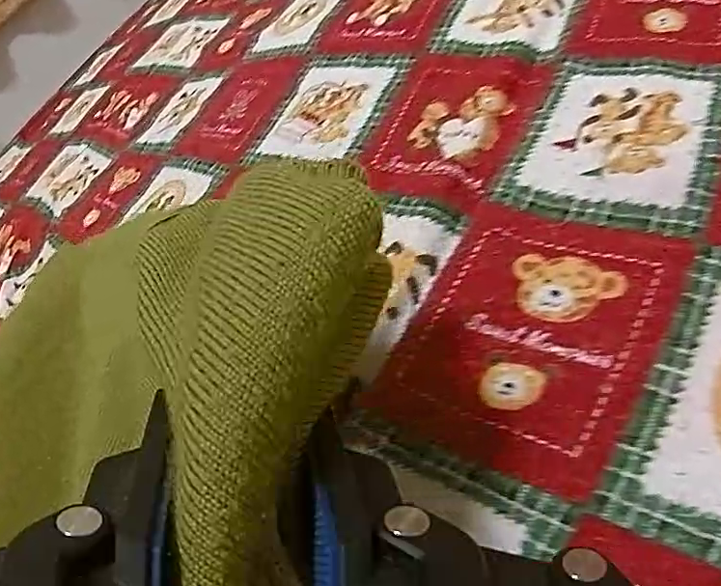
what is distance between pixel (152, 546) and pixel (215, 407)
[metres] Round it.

0.02 metres

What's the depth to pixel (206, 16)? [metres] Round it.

0.58 metres

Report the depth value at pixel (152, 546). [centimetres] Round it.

7 centimetres

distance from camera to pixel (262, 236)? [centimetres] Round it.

11 centimetres

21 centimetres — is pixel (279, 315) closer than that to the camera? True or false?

true

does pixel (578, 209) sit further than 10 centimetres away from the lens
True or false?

true

